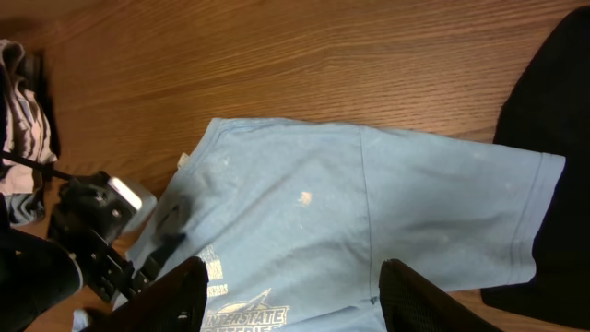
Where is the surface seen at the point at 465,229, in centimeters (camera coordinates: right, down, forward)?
(15.8, 5.9, 27.1)

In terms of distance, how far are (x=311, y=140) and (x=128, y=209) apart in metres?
0.19

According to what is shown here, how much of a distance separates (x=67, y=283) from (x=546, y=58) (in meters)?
0.46

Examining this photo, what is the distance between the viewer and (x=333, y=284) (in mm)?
312

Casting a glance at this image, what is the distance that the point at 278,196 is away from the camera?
34.1 cm

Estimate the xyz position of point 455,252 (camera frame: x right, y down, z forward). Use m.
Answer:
(0.151, 0.081, 0.274)

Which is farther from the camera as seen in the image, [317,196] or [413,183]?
[317,196]

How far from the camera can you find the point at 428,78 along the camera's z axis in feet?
0.94

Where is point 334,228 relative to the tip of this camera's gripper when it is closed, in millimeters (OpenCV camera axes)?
(44, 32, 222)

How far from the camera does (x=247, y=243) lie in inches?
13.90

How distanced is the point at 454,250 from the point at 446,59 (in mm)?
179

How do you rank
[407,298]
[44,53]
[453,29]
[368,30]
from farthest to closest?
[44,53] → [368,30] → [453,29] → [407,298]

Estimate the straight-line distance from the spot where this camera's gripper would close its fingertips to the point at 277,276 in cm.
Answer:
25.9

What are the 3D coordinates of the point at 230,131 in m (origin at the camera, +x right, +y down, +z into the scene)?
(-0.075, -0.041, 0.367)

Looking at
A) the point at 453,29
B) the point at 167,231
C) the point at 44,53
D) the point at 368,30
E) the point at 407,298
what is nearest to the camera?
the point at 407,298

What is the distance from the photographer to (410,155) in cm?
29.1

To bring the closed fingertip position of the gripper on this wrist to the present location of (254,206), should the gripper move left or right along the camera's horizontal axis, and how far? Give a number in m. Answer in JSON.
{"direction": "left", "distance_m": 0.044}

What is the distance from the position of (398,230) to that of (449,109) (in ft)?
0.41

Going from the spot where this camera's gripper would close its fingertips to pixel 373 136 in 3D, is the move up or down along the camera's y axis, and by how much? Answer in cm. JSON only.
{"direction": "up", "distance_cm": 6.3}

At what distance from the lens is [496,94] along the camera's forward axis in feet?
0.87

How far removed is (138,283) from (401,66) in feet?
1.16

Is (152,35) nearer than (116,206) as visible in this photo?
No

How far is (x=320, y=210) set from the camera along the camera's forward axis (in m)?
0.32

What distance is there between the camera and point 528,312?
24.5 centimetres

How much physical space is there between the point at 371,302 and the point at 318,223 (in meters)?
0.09

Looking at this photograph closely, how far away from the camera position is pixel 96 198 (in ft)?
0.88
